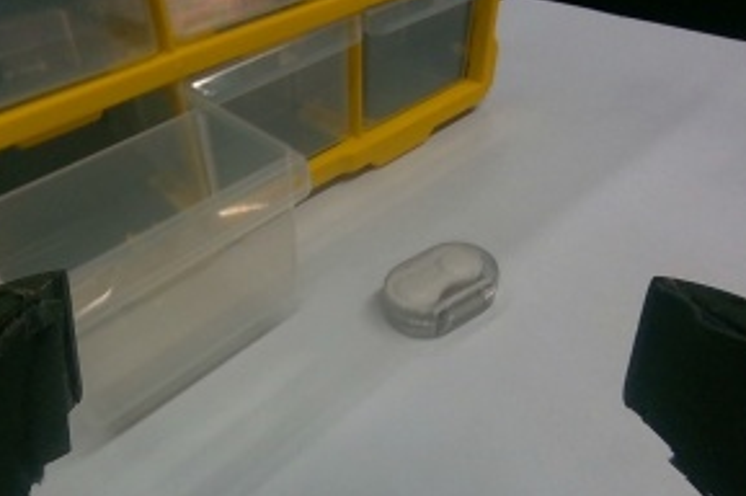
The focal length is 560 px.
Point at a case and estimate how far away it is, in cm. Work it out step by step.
Position in the image: (442, 288)
Opposite edges: (385, 317), (495, 262)
Size in the image = √((495 - 385)² + (317 - 262)²) = 123 px
Actual size ≈ 6.6 cm
Depth = focal length · actual size / size in the image = 560 · 6.6 / 123 = 30.0 cm
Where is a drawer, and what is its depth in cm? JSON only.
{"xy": [140, 241], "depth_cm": 18.8}
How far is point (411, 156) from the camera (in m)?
0.404
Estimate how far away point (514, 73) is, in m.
0.485
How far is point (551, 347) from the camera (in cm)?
27.1
